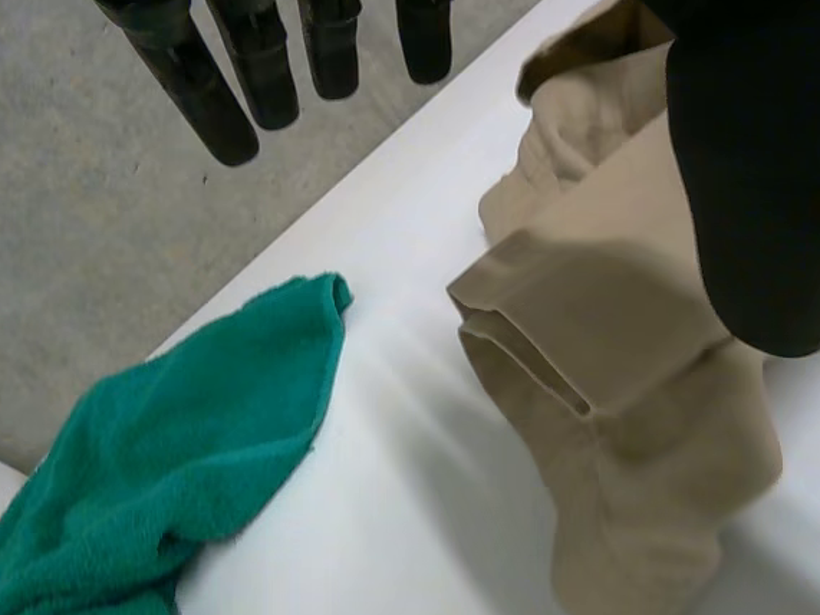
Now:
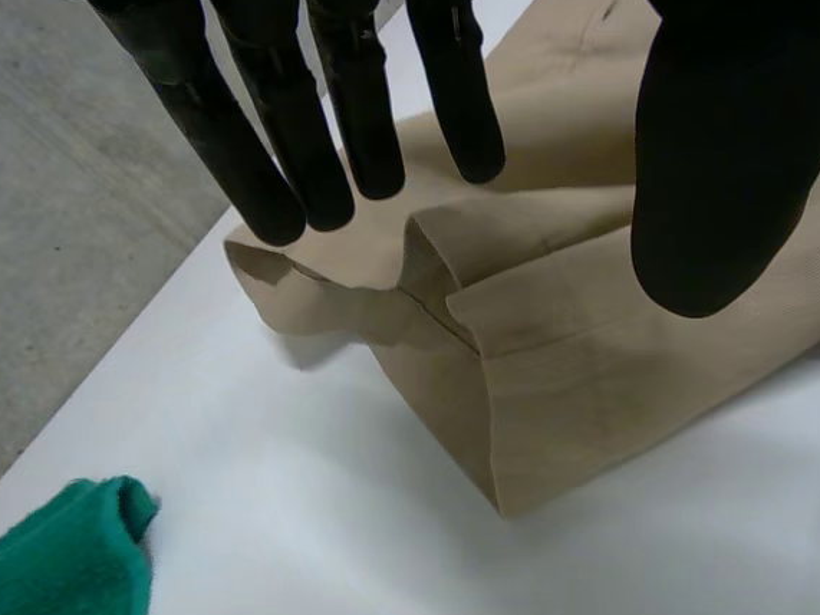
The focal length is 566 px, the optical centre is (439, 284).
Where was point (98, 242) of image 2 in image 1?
[330, 110]
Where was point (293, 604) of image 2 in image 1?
[430, 366]
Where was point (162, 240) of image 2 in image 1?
[376, 117]
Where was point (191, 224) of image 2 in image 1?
[400, 108]
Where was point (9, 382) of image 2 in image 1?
[256, 204]
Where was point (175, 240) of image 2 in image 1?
[385, 119]
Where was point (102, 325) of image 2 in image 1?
[322, 176]
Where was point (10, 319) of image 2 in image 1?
[264, 158]
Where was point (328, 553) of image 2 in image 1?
[457, 344]
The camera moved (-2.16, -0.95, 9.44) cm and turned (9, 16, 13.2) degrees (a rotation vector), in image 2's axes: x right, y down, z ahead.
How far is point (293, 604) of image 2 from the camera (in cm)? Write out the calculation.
Match in image 1: (430, 366)
Lens distortion: small
Without the rotation = (430, 366) rotated by (-9, -16, -13.2) degrees = (297, 484)
Parallax in y = 484 - 604 = -120 px
Pixels from centre = 484 - 284 = 200 px
Depth = (focal length * move down - pixels from centre * move ahead) / parallax = (566 * (-0.95) - 200 * 9.44) / (-120) = (-537.7 - 1888) / (-120) = -2425.7 / (-120) = 20.2 cm
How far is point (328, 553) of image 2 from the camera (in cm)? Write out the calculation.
Match in image 1: (457, 344)
Lens distortion: small
Without the rotation = (457, 344) rotated by (-9, -16, -13.2) degrees = (320, 452)
Parallax in y = 452 - 553 = -101 px
Pixels from centre = 452 - 284 = 168 px
Depth = (focal length * move down - pixels from centre * move ahead) / parallax = (566 * (-0.95) - 168 * 9.44) / (-101) = (-537.7 - 1585.92) / (-101) = -2123.62 / (-101) = 21.0 cm
